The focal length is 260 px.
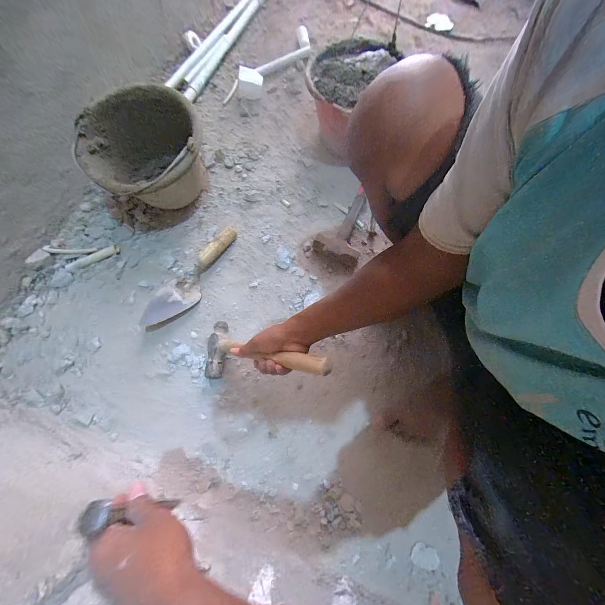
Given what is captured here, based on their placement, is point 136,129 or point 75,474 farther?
point 136,129

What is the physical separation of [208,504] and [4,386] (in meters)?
0.517

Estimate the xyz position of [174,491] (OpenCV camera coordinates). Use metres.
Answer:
(-0.253, 0.373, 0.518)

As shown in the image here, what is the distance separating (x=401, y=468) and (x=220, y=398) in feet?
1.293

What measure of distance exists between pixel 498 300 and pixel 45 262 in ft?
2.922

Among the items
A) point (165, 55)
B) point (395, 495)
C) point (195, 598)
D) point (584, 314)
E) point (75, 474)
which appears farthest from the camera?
point (165, 55)

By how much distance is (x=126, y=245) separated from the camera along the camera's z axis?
663mm

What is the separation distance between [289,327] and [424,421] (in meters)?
0.353

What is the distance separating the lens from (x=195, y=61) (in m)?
0.788

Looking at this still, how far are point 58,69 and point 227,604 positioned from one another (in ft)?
2.977

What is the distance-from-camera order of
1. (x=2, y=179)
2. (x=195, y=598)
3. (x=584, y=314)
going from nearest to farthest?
1. (x=584, y=314)
2. (x=195, y=598)
3. (x=2, y=179)

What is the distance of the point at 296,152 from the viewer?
2.358 feet

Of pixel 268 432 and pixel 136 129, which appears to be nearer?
pixel 268 432

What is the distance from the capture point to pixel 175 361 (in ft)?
1.924

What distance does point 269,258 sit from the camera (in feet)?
2.108

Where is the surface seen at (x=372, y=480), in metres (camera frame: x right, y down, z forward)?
(0.139, 0.351, 0.518)

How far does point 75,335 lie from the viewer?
1.992ft

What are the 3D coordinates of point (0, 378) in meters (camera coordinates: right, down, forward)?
(-0.664, 0.168, 0.578)

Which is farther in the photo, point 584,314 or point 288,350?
point 288,350

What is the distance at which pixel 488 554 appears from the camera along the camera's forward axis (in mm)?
193

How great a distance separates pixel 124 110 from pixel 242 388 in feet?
2.249

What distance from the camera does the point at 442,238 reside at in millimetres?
268

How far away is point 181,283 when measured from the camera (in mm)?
623
